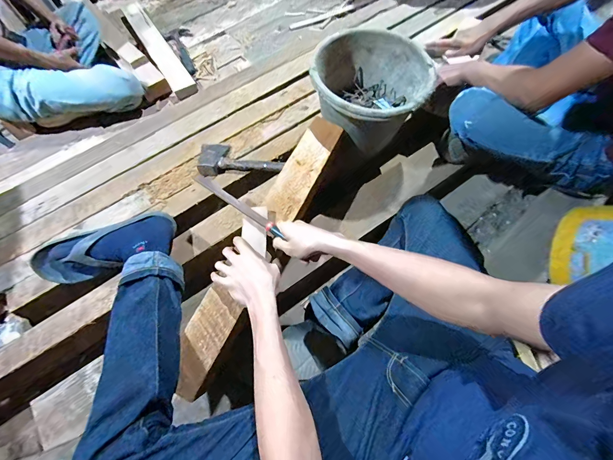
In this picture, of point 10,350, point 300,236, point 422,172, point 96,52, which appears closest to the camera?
point 300,236

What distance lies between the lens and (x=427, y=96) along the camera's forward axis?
66.1 cm

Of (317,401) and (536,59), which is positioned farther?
(536,59)

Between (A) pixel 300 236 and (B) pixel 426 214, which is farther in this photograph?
(B) pixel 426 214

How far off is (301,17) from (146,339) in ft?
5.086

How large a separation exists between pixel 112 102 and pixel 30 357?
2.746 feet

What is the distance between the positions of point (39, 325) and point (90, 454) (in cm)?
38.3

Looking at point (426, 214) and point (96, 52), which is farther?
point (96, 52)

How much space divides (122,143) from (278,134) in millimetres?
488

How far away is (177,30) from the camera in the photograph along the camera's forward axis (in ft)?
4.586

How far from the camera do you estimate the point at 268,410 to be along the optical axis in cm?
38.0

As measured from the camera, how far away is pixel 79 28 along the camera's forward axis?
1.122 m

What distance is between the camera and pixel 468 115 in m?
0.667

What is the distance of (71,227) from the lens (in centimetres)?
72.2

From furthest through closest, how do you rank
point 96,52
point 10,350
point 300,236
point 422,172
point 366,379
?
1. point 96,52
2. point 422,172
3. point 10,350
4. point 300,236
5. point 366,379

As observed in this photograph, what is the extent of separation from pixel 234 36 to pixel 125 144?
0.802 m

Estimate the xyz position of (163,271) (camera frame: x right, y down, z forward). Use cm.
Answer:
(-28.2, 8.3, 57.8)

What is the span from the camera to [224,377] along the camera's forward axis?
0.676 meters

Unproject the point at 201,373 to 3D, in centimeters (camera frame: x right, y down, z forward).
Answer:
(-18.4, 25.0, 51.2)

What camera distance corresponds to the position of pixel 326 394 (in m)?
0.462

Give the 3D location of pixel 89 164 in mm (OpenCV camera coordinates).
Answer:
(-640, -194, 864)

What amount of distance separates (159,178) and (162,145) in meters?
0.141

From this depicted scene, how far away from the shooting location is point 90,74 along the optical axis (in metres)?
0.956
